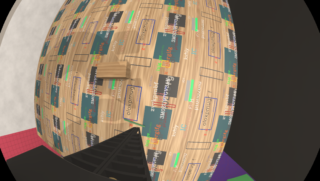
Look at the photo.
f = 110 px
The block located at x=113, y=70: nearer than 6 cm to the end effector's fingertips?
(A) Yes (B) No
B
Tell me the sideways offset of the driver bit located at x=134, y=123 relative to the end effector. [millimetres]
left by 19 mm
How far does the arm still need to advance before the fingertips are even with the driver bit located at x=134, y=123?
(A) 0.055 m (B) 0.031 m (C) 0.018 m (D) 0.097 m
A
